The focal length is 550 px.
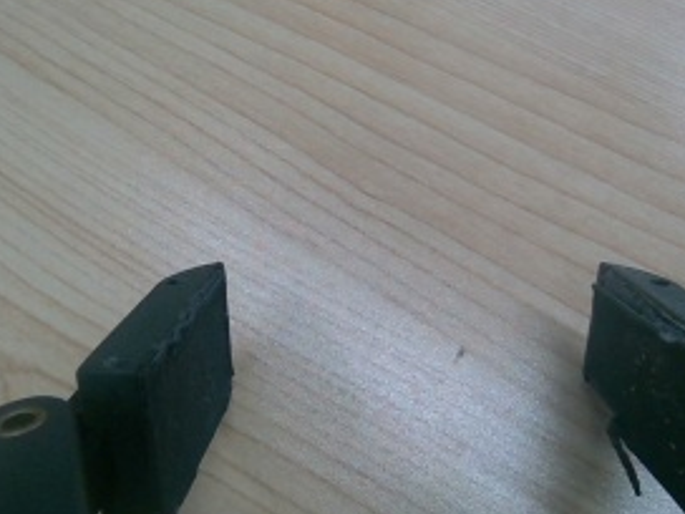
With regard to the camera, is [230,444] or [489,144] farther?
[489,144]

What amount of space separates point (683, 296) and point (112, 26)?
16.1cm

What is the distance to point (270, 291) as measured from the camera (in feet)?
0.384

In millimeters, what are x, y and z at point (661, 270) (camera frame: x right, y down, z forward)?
(69, 3, 116)

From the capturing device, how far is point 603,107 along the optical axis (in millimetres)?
140

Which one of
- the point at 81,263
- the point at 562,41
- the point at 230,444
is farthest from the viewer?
the point at 562,41

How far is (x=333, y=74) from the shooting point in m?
0.149

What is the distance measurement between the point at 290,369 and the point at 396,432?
2.4 cm

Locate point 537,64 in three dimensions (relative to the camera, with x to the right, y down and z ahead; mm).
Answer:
(54, -53, 149)

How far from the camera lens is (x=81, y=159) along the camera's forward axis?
0.137 meters

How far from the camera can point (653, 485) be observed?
0.095m

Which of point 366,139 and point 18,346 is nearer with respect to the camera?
point 18,346

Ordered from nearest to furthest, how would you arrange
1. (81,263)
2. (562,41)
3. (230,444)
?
(230,444), (81,263), (562,41)

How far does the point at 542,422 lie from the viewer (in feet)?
0.331

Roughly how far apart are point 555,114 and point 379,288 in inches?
2.67

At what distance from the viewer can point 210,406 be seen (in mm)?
82

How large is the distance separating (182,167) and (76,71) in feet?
0.158

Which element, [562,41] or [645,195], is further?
[562,41]

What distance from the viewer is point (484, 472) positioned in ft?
0.318

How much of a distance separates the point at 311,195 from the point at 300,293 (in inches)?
1.01

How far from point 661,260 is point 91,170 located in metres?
0.133

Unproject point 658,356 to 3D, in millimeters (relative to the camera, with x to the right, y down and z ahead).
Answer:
(43, 13, 71)

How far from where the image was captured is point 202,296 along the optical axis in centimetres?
8.1
